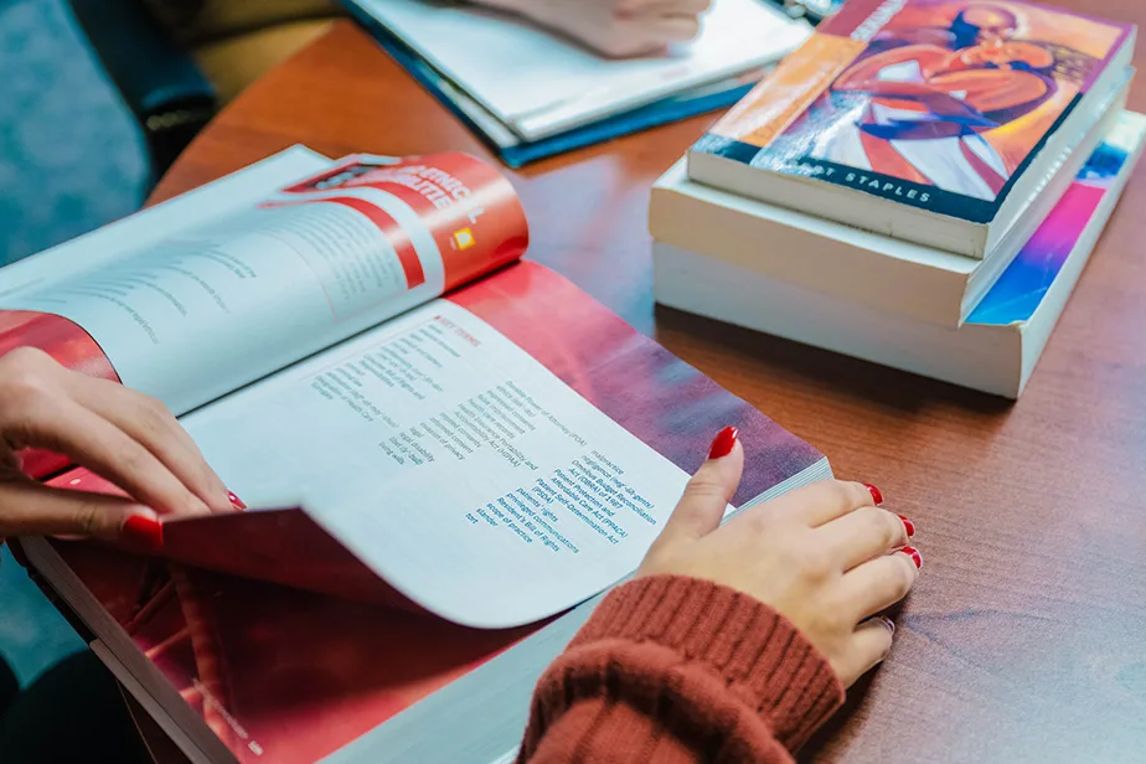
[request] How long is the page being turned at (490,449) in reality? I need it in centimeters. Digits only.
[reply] 24.0
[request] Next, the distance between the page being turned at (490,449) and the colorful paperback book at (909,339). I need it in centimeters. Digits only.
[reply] 18.7
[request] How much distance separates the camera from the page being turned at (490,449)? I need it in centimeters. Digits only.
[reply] 57.9
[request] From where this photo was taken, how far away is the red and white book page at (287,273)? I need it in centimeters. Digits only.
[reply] 63.1
